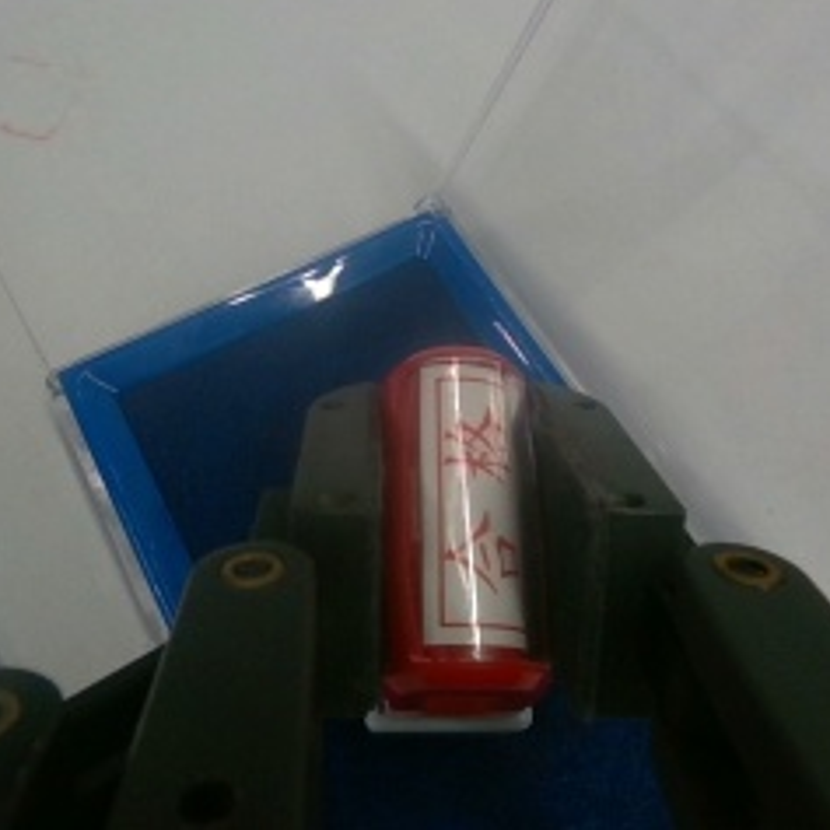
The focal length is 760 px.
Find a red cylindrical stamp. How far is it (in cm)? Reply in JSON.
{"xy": [464, 670], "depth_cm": 7.7}
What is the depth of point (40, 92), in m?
0.191
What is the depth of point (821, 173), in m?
0.190
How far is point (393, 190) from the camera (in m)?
0.182
